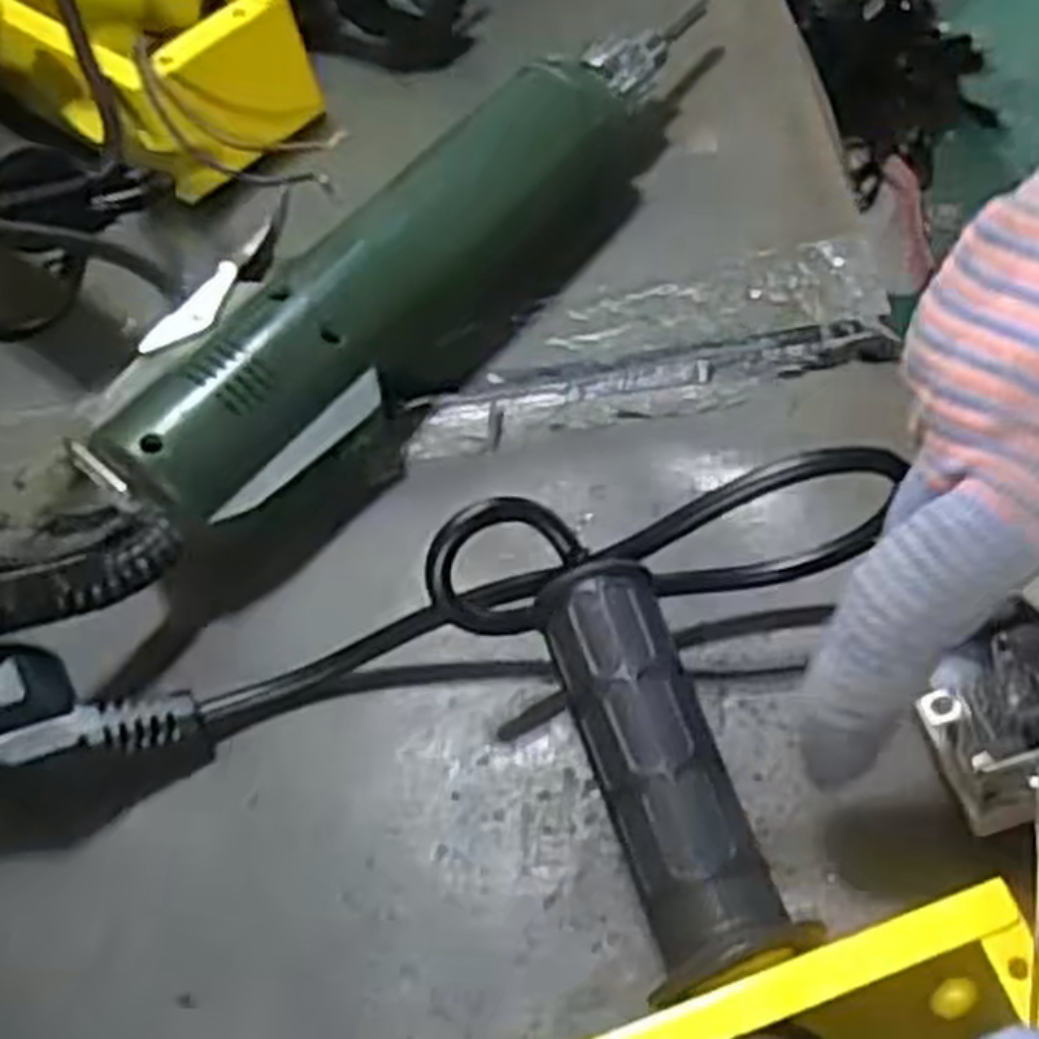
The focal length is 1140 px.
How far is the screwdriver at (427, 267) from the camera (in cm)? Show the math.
Edges: (108, 498), (707, 4)
Physical size across the view ≈ 22.6 cm
Apparent size = √((707 - 108)² + (498 - 4)²) = 776 px
Depth = focal length · physical size / apparent size = 1140 · 22.6 / 776 = 33.2 cm
